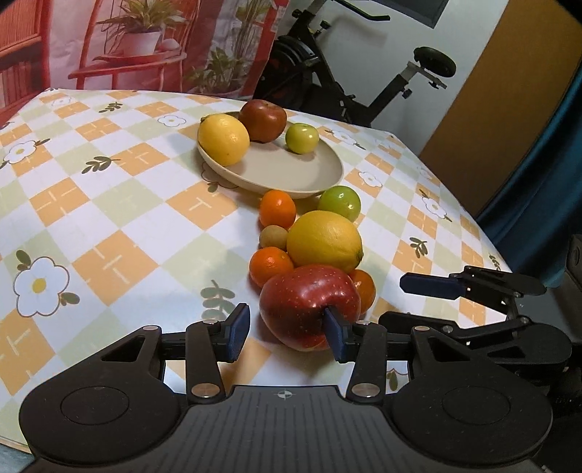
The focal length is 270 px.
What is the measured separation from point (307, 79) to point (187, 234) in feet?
4.203

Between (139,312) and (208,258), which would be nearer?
(139,312)

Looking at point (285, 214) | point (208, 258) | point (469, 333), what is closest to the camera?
point (469, 333)

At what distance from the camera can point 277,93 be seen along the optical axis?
4.245 feet

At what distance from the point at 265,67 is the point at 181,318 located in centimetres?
145.1

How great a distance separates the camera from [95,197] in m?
0.218

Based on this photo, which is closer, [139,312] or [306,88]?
[139,312]

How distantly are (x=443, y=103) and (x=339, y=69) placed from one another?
617 millimetres

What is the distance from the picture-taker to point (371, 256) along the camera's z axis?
29.0cm

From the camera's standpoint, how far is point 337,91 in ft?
3.504

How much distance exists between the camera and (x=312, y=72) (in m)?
1.165

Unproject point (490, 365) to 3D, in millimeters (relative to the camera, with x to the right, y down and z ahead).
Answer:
(60, 35, 56)

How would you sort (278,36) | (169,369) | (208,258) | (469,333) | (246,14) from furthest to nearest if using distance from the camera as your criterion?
(278,36) → (246,14) → (208,258) → (169,369) → (469,333)

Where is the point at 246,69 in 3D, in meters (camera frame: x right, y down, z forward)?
(-0.181, -0.835, 1.083)

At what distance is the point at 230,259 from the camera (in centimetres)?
22.8

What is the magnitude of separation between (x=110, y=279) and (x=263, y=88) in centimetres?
143.8

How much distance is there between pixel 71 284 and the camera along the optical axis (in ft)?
0.524

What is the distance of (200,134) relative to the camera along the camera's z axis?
0.883 feet

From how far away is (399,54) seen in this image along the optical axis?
108.6 centimetres

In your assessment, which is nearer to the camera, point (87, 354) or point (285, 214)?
point (87, 354)

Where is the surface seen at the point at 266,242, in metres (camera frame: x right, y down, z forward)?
(-0.016, -0.004, 0.233)

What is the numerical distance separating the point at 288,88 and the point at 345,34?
1.659 ft

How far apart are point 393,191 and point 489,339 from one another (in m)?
0.327
